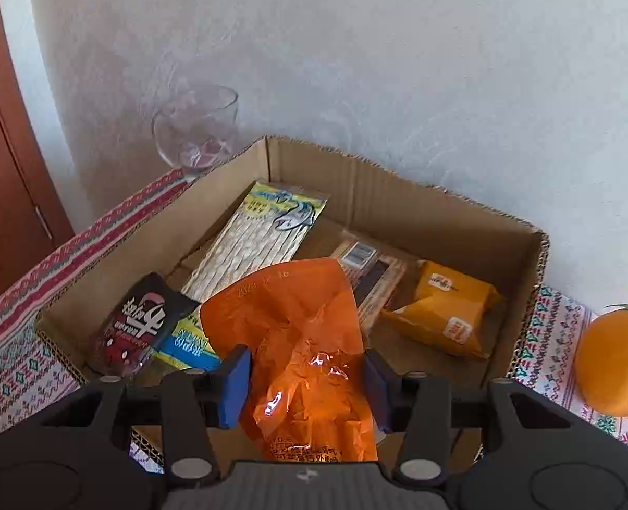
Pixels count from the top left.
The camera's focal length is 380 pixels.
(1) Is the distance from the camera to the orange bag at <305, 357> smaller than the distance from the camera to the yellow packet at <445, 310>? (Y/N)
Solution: Y
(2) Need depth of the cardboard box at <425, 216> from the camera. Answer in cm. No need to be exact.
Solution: Approximately 30 cm
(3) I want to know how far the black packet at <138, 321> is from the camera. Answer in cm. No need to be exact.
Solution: Approximately 24 cm
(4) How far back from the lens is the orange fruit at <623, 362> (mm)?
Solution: Approximately 194 mm
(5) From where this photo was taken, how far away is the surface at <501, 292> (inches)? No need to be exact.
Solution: Approximately 12 in
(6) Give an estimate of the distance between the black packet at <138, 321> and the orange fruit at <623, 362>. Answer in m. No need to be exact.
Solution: Approximately 0.33 m
